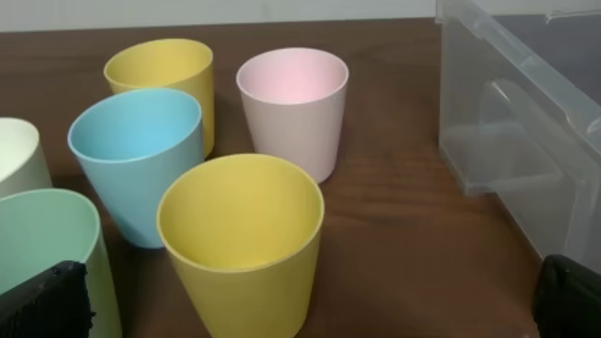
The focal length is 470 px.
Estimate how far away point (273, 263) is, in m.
0.190
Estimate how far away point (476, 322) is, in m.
0.253
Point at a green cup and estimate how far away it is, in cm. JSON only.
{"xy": [35, 230], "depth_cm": 23.3}
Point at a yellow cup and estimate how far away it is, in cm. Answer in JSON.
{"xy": [243, 204], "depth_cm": 25.2}
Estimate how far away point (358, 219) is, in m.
0.319
